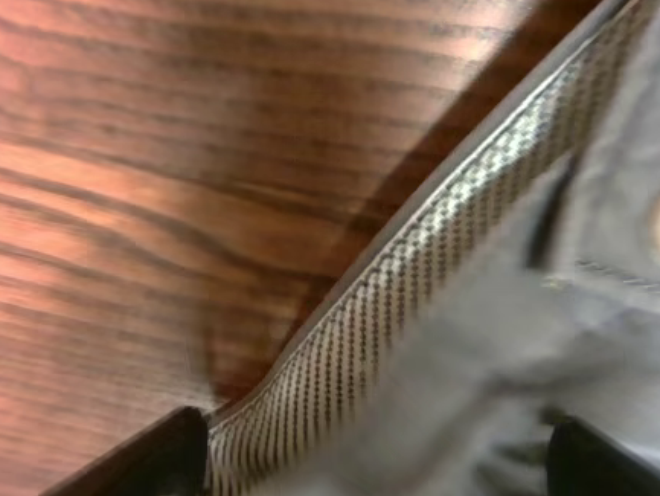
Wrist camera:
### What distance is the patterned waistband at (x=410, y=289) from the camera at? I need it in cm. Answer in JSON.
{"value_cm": 7.8}

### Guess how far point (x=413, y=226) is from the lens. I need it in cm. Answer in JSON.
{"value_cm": 7.6}

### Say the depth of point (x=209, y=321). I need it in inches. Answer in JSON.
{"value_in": 4.0}

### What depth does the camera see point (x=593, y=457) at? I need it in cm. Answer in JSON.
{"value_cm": 7.1}

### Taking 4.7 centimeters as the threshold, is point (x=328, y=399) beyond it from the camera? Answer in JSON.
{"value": true}

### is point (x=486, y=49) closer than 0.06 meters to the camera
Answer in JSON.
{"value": false}

